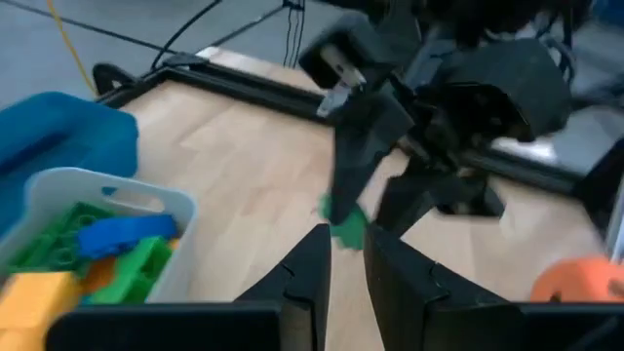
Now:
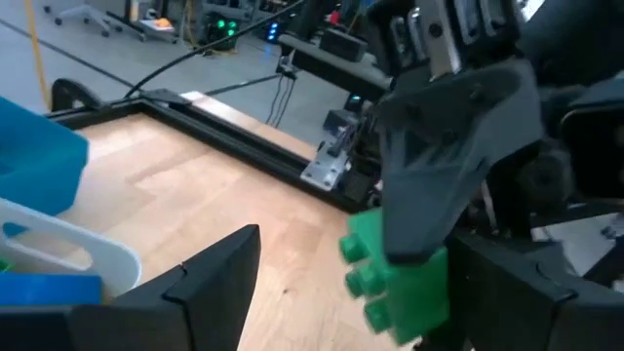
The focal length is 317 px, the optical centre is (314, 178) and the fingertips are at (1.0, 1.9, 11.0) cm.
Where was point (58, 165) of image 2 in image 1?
[118, 140]
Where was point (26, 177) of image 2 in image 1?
[101, 153]
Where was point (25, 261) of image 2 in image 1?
[122, 210]
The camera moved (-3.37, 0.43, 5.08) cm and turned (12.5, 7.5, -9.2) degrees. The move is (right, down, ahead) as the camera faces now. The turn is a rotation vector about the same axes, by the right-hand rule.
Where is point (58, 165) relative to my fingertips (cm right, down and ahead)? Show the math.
In image 1: (118, 140)
Lens distortion: small
With the camera's turn undone = (118, 140) rotated by (-12.5, -7.5, 9.2) degrees = (63, 172)
Parallax in y = 172 - 165 = 7 px, too small to triangulate
Depth by eye ~ 25.8 cm
Right of the camera ~ -21.2 cm
Down from the camera ~ -1.1 cm
Offset = (right, down, depth) - fingertips = (-21.2, -1.1, 25.8) - (1.0, 1.9, 11.0) = (-22.2, -3.0, 14.8) cm
Between the fingers? no
